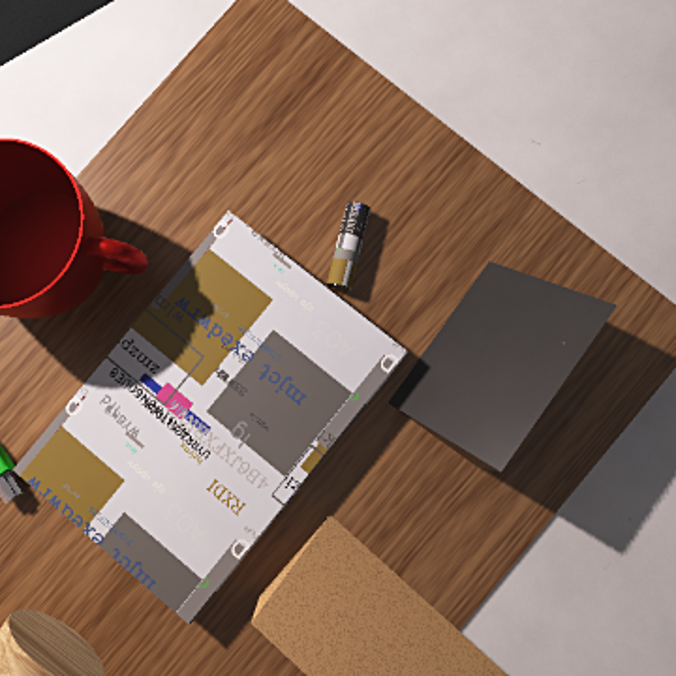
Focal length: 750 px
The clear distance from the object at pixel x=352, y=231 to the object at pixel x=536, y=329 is 2 in.
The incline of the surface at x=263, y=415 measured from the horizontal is 0 degrees.
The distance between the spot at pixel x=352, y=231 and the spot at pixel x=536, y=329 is 5 in.
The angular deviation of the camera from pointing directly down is 7 degrees.
